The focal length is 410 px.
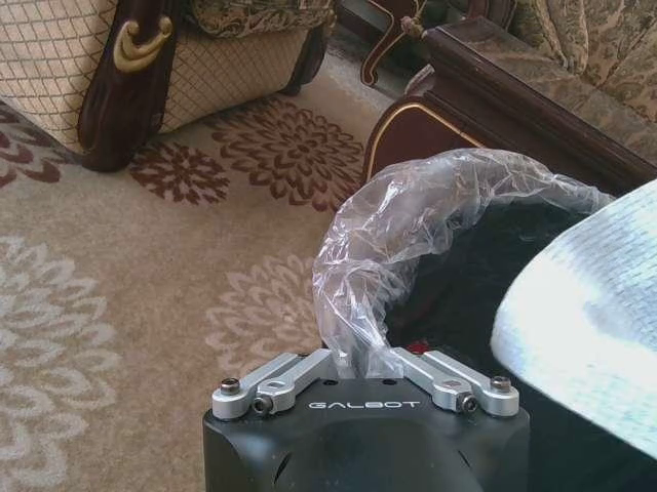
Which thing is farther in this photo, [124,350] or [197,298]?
[197,298]

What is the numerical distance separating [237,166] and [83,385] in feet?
2.045

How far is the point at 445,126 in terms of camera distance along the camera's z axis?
614 mm

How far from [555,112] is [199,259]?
617mm

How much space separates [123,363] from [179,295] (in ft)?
0.481

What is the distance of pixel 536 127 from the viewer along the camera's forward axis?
0.549 m

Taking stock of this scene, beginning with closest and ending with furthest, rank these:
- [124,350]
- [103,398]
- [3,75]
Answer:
[103,398] → [124,350] → [3,75]

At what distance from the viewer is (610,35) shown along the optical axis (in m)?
1.841

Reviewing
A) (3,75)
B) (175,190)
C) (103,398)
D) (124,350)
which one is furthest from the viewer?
(175,190)

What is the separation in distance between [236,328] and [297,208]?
0.394m

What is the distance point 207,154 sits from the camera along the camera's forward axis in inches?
38.80

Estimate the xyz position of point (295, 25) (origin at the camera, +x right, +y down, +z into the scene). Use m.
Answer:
(-0.087, -0.558, 0.983)

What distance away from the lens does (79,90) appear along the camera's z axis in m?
0.643

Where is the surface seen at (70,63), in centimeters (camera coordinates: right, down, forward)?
(-40.6, -29.6, 62.3)

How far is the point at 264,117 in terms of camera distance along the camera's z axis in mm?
1238

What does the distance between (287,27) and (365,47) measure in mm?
1579

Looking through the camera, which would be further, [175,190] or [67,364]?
[175,190]

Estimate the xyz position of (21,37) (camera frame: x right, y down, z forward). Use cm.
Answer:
(-48.6, -33.8, 62.9)

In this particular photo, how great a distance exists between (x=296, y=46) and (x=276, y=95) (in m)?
0.204

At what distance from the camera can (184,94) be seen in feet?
2.814

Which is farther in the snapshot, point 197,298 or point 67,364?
point 197,298

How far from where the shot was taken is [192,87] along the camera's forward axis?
2.847 feet

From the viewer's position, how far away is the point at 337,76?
5.890 feet
